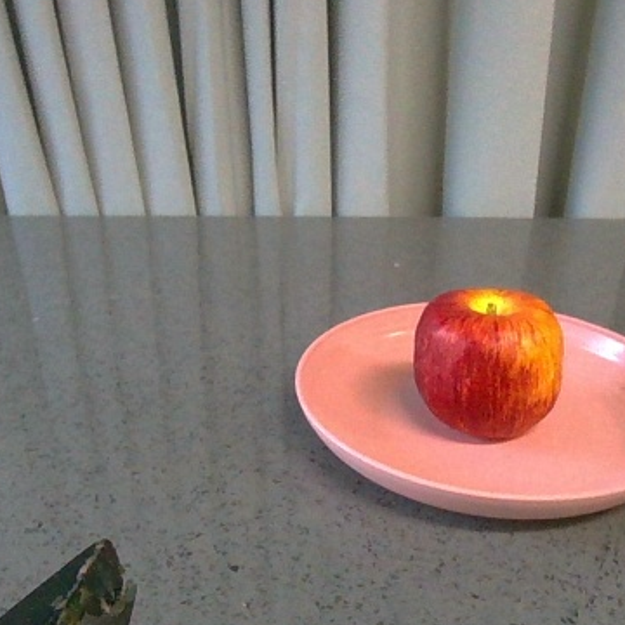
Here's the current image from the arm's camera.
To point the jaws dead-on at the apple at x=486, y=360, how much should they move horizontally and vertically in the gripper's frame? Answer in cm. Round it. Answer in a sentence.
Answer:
The sideways and vertical offset from the gripper's axis to the apple at x=486, y=360 is 5 cm to the right and 6 cm down.
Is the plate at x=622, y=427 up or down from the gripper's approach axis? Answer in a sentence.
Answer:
In the end effector's frame, pointing straight at the plate at x=622, y=427 requires the gripper to move down.
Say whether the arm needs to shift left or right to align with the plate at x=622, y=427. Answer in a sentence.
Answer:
The lateral correction needed for the plate at x=622, y=427 is to the right.
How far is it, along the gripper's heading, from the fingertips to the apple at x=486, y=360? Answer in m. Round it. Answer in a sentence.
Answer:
Projected onto the approach axis, the distance from the fingertips to the apple at x=486, y=360 comes to 0.19 m.
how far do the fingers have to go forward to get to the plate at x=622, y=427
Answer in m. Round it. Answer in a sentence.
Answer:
The approach-axis offset between the TCP and the plate at x=622, y=427 is 0.21 m.
